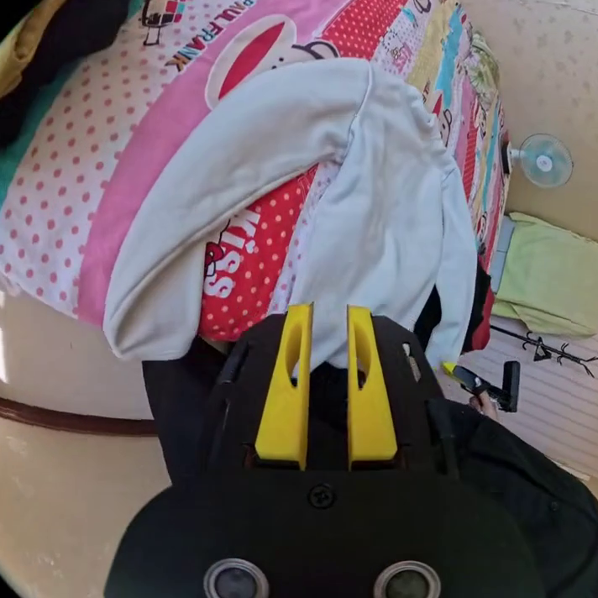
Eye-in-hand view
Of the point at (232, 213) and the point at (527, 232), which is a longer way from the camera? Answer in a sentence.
Seen from the camera, of the point at (232, 213) and the point at (527, 232) the further one is the point at (527, 232).
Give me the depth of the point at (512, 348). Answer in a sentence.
The distance from the camera to the point at (512, 348) is 1.698 m.
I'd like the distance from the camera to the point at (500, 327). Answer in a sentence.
The z-distance from the camera to the point at (500, 327) is 1.780 m.
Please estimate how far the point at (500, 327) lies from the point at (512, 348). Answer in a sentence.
The point at (512, 348) lies at a distance from the point at (500, 327) of about 0.254 m.
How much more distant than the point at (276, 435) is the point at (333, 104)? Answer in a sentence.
Relative to the point at (276, 435), the point at (333, 104) is further back by 0.176 m.
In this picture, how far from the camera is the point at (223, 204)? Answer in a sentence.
Seen from the camera, the point at (223, 204) lies at a depth of 0.211 m.
